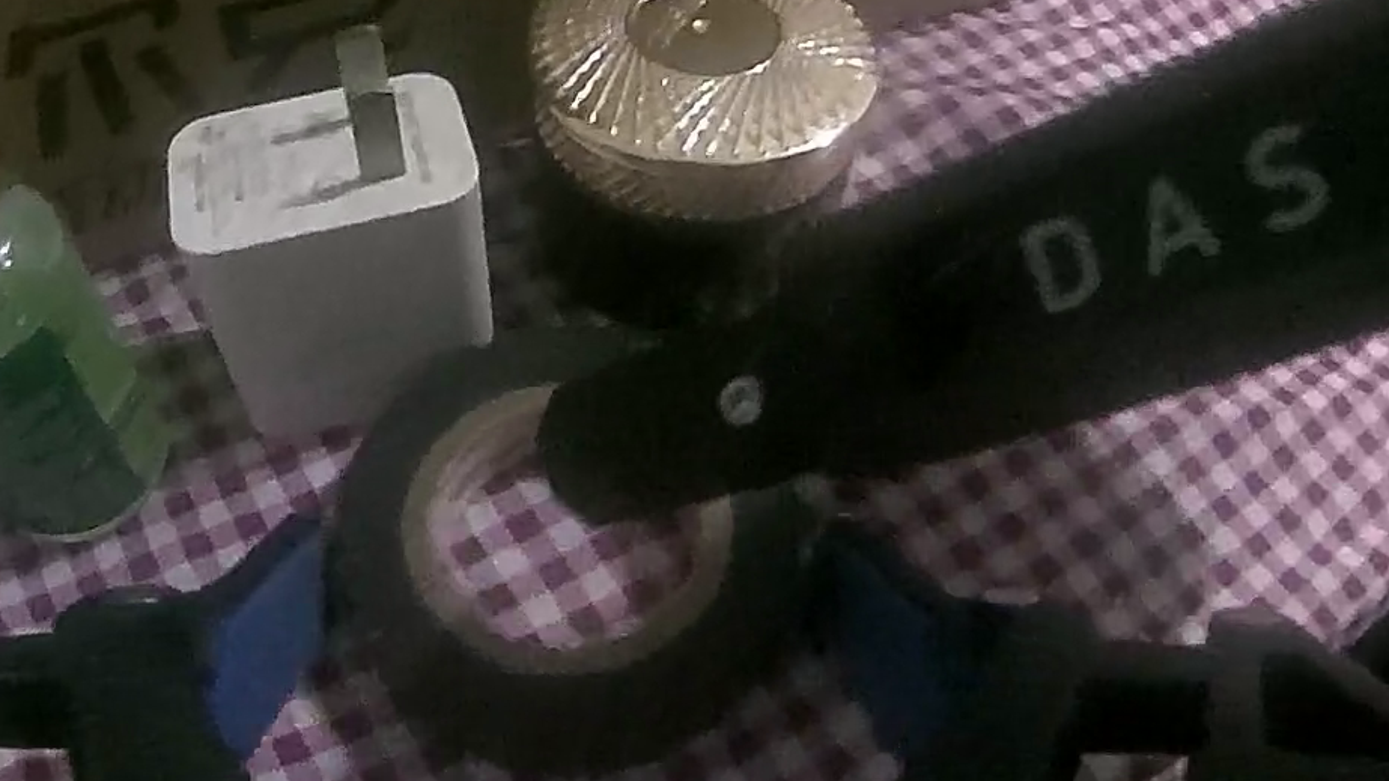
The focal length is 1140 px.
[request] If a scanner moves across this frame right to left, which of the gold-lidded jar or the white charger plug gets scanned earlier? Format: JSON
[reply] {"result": "the gold-lidded jar"}
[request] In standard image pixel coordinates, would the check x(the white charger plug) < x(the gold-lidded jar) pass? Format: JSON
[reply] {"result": "yes"}
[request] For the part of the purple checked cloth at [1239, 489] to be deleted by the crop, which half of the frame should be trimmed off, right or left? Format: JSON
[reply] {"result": "right"}
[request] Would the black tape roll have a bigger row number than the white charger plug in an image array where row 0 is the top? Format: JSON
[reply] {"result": "yes"}
